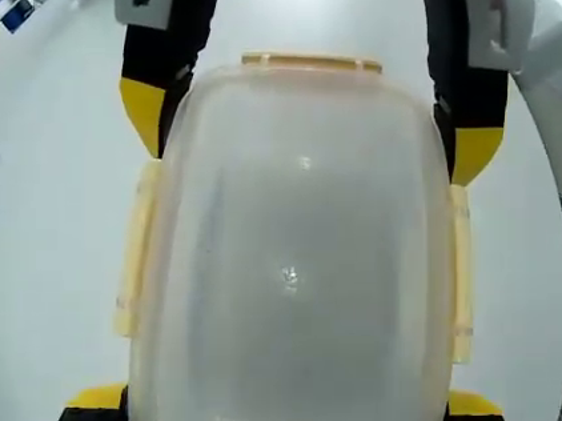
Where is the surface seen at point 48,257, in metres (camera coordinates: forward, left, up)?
(0.165, 0.184, -0.027)

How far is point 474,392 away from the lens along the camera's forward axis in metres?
0.118

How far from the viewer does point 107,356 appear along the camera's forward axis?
0.138 metres

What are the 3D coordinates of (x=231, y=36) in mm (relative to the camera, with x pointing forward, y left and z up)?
(232, 48, 170)

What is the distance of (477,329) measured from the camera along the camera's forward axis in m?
0.133

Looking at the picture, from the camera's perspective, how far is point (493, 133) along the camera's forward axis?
75 millimetres

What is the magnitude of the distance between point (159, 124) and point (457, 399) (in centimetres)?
15.1

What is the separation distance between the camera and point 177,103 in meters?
0.103

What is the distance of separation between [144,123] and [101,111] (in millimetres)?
170

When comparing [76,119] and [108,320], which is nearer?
[108,320]

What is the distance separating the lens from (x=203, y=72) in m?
0.213

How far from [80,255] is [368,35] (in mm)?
307

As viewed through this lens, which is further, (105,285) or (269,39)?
(269,39)

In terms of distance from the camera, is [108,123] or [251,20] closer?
[108,123]

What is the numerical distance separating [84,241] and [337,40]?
0.869ft

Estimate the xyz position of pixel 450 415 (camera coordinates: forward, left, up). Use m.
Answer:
(0.059, -0.054, -0.061)

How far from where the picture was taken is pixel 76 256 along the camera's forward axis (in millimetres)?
163

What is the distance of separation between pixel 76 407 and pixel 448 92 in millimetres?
156

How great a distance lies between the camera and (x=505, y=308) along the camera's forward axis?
0.136 metres

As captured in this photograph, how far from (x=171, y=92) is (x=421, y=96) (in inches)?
7.52

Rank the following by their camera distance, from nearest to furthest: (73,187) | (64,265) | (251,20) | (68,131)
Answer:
(64,265) → (73,187) → (68,131) → (251,20)

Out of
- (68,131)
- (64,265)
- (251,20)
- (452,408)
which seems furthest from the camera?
(251,20)

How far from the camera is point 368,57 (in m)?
0.213
